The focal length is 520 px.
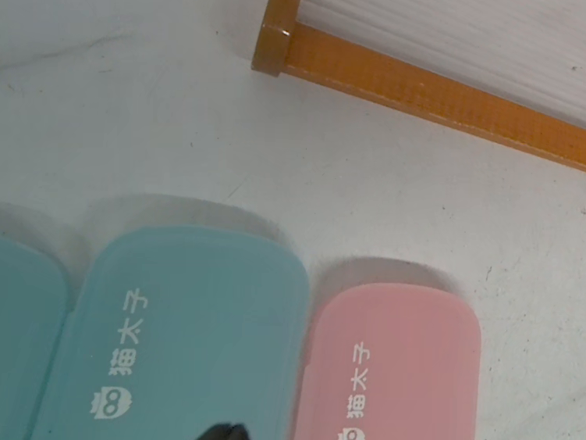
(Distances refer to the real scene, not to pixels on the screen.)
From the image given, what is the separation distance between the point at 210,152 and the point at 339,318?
8.2cm

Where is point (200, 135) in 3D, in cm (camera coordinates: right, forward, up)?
(-3.4, 23.6, 3.3)

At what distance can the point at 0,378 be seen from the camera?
20.6cm

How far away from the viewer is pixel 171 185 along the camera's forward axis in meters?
0.23

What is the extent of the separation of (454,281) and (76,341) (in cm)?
14.5

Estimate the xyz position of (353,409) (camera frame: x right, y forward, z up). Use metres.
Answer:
(0.026, 0.219, -0.069)

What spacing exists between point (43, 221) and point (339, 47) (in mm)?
121

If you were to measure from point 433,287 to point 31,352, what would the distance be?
14.5cm

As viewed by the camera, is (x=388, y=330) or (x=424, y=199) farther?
(x=424, y=199)

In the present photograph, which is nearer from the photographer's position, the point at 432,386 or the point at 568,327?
the point at 432,386

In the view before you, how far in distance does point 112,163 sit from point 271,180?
0.06 meters

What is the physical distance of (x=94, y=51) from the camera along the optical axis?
0.763 ft

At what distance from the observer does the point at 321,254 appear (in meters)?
0.24

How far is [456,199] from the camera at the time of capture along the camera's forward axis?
0.25 m

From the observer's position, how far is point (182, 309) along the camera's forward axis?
0.21 m

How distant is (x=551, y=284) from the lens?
254 mm

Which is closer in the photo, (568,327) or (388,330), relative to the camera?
(388,330)

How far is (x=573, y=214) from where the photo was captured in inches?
10.26

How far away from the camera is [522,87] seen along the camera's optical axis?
25.7 centimetres

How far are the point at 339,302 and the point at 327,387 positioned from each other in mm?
30

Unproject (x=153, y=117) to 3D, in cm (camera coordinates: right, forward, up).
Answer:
(-5.0, 23.4, 3.9)
